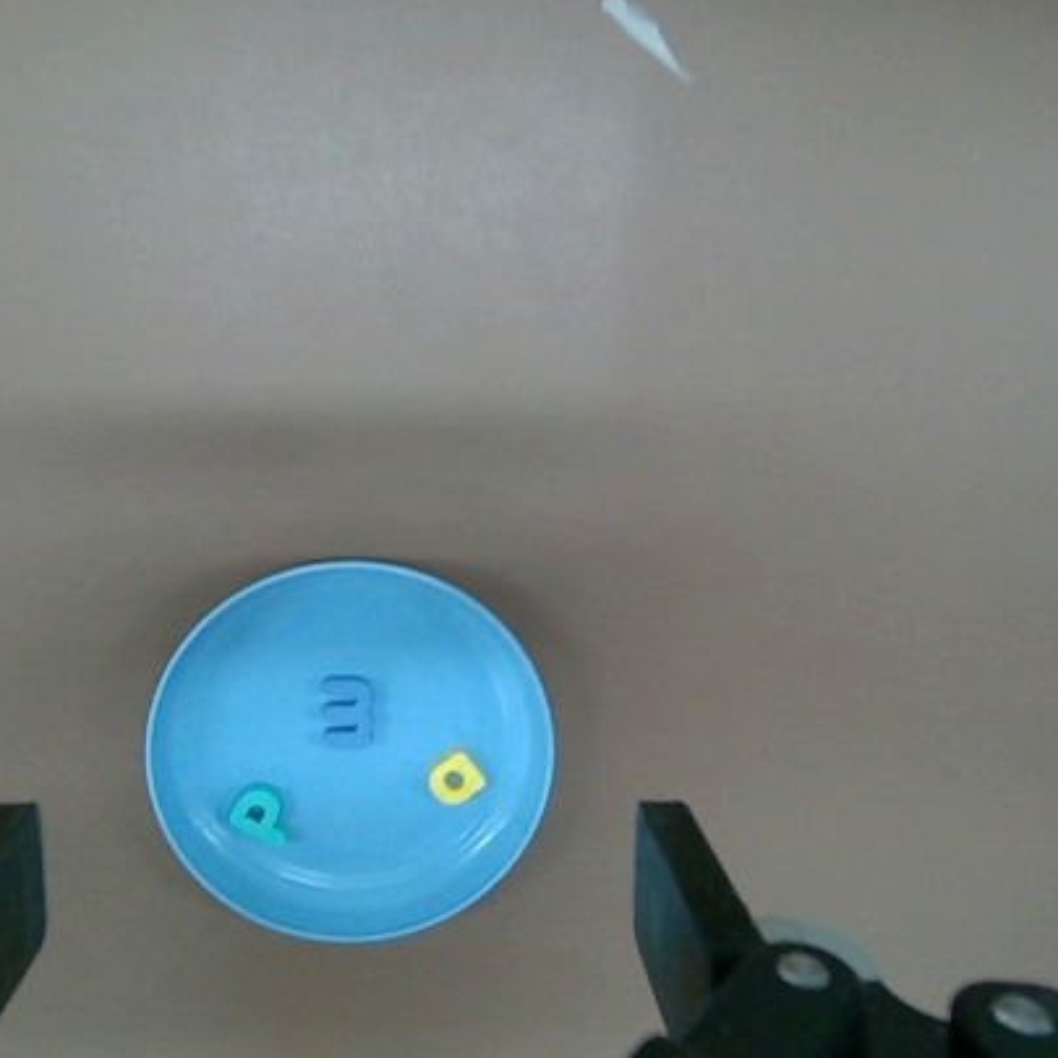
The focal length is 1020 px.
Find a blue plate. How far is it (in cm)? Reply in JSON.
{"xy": [348, 724], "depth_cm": 50.6}
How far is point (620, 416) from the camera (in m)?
0.492
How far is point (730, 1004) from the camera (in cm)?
10.1
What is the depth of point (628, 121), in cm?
46.9
